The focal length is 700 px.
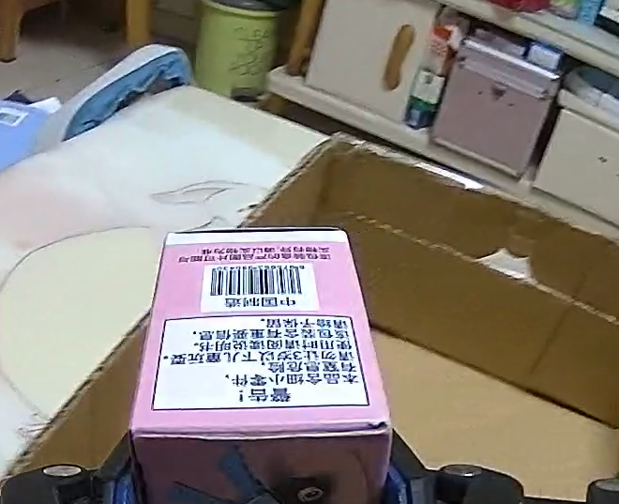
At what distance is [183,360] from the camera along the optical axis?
116 mm

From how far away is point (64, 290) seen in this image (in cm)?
37.4

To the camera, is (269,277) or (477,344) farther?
(477,344)

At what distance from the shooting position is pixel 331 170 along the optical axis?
14.06 inches

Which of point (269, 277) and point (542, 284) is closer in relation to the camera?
point (269, 277)

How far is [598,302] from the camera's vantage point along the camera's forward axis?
1.109 ft

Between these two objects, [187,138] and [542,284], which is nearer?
[542,284]

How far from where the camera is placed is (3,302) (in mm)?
355

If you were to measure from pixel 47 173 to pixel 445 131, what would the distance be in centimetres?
107.2

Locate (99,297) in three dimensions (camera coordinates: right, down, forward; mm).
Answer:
(-115, 25, 375)

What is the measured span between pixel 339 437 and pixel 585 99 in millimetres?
1311

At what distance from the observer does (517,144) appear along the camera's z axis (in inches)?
52.71

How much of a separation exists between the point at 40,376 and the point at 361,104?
126.6 centimetres

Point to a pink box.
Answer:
[262, 372]

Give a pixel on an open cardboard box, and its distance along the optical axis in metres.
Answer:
(527, 278), 0.346 metres

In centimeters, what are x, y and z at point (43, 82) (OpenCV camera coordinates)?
(-62.0, -40.4, 154.3)

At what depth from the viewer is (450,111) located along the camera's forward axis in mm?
1381

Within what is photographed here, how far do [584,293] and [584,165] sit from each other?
3.421 feet

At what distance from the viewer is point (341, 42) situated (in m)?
1.473
